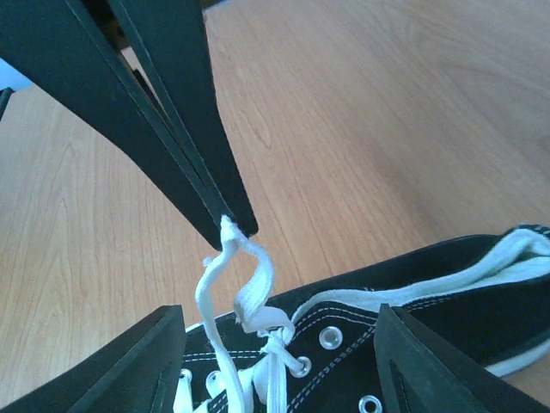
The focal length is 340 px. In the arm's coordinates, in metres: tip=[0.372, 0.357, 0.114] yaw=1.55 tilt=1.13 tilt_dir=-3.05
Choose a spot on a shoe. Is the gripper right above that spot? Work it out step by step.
Shoe: pixel (293, 353)
Where the gripper would land: (309, 366)
Offset right in the image ≈ -0.006 m
Offset up in the image ≈ 0.004 m
Image right, in the arm's axes = (cos(yaw), sin(yaw)) = (cos(1.55), sin(1.55)) = (0.021, 1.000)
Image up, in the arm's axes = (-sin(yaw), cos(yaw)) = (-1.000, 0.021)
Move = offset right × image right + offset up × image up = -0.006 × (0.021, 1.000) + 0.004 × (-1.000, 0.021) = (-0.004, -0.006) m
Target = tip + move = (0.372, 0.357) + (-0.004, -0.006) = (0.368, 0.351) m
Distance to move = √((-0.004)² + (-0.006)²) = 0.007 m
Lined up (within 0.02 m)? 0.007 < 0.02, so yes
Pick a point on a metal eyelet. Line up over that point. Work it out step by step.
Metal eyelet: pixel (331, 337)
Where the gripper would land: (309, 366)
Offset right in the image ≈ 0.010 m
Offset up in the image ≈ 0.009 m
Image right, in the arm's axes = (cos(yaw), sin(yaw)) = (cos(1.55), sin(1.55)) = (0.021, 1.000)
Image up, in the arm's axes = (-sin(yaw), cos(yaw)) = (-1.000, 0.021)
Move = offset right × image right + offset up × image up = 0.010 × (0.021, 1.000) + 0.009 × (-1.000, 0.021) = (-0.009, 0.010) m
Target = tip + move = (0.372, 0.357) + (-0.009, 0.010) = (0.363, 0.367) m
Distance to move = √((-0.009)² + 0.010²) = 0.013 m
Already lined up (within 0.02 m)? 0.013 < 0.02, so yes
